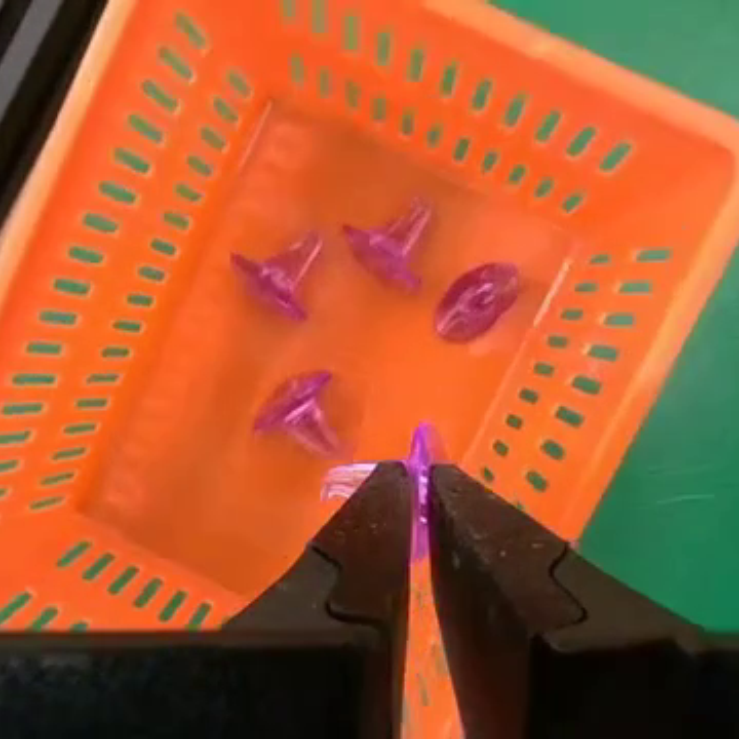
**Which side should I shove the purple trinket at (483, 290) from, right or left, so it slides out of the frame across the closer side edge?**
Left.

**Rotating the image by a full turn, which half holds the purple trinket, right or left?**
Right.

